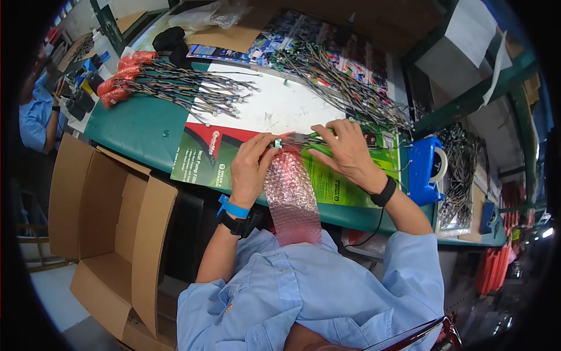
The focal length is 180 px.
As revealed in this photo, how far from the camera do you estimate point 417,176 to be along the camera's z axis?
429 mm

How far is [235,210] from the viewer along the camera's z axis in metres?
0.319

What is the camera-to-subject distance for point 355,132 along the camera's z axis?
11.99 inches

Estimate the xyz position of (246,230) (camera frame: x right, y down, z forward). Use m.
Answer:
(-0.082, 0.120, 0.357)

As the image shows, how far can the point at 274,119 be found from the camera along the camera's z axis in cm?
40.5

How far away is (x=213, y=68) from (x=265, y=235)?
0.485m

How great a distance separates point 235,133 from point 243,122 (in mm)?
33

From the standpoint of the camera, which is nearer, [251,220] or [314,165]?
[251,220]

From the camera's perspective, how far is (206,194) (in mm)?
617

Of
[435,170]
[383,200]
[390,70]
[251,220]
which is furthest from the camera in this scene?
[390,70]

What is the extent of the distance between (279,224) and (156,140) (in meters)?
0.349

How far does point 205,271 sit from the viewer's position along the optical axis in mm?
296

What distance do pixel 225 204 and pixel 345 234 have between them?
60.1cm

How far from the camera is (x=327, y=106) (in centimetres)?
44.1

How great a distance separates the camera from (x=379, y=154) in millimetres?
447

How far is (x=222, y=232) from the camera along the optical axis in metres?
0.311

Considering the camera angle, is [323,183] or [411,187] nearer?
[323,183]

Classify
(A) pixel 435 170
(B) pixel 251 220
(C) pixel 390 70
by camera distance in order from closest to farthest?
(B) pixel 251 220 → (A) pixel 435 170 → (C) pixel 390 70

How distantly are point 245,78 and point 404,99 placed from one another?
0.521m

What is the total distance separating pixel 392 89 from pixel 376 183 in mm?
406

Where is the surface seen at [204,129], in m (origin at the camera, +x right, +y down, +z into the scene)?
(-0.182, -0.097, 0.365)

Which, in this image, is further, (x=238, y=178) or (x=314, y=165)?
(x=314, y=165)

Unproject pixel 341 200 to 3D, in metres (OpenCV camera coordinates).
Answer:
(0.128, 0.064, 0.396)
